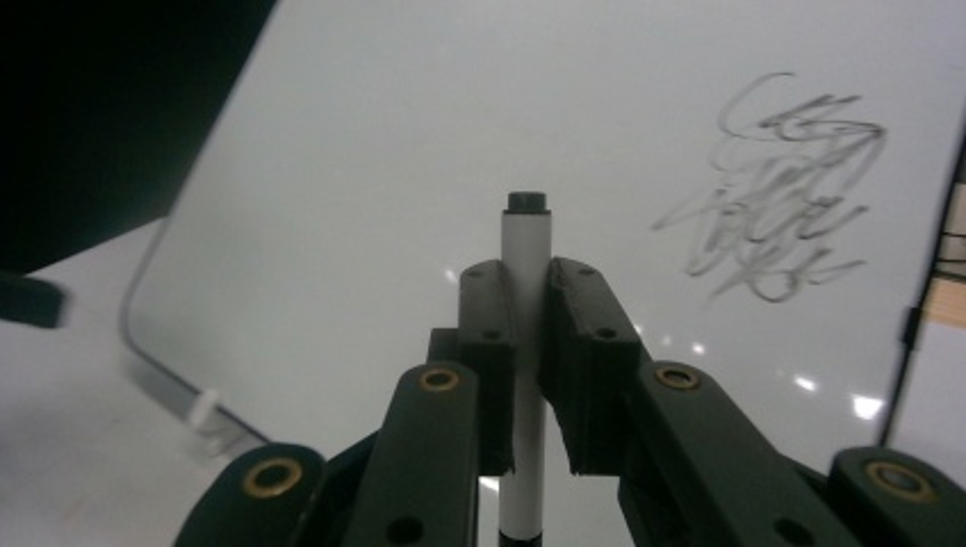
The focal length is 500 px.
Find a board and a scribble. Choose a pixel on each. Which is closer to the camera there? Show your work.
Board: pixel (456, 126), depth ≈ 26.1 cm
Scribble: pixel (787, 194), depth ≈ 18.6 cm
Comparison: 18.6 < 26.1
Closer to the camera: scribble
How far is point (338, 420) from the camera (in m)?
0.235
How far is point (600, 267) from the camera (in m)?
0.206
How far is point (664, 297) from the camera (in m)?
0.192
